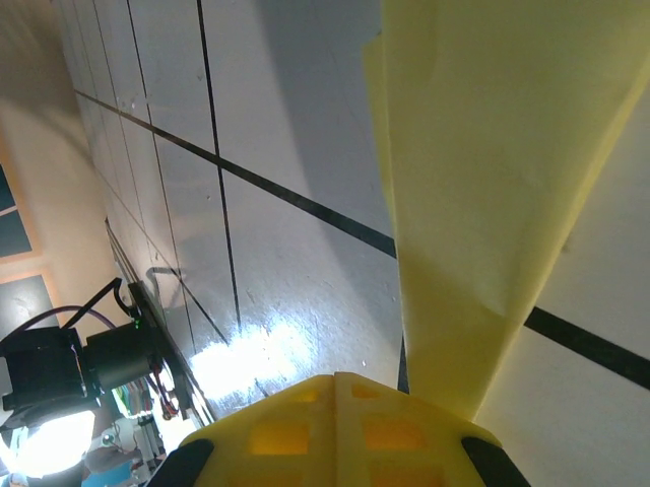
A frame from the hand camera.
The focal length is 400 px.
Operator: The point at [236, 237] — depth?
Robot: around 15.6cm
Operator: Which one's further back, the point at [40, 337] or the point at [291, 372]?
Robot: the point at [40, 337]
Operator: Which of these is closer to the viewer: the point at [273, 240] or the point at [447, 257]?
Robot: the point at [447, 257]
Operator: I need the actual distance from the point at [291, 372] to the point at [203, 228], not the on-screen one.
Robot: around 8.5cm
Operator: Does the point at [203, 228] fall at a range of less than 8cm from the camera? Yes or no?
Robot: no
Operator: Determine the distance from the point at [93, 234] to the point at [447, 257].
Robot: around 72.7cm
Operator: i need the depth for the point at [93, 234]
Robot: around 66.8cm
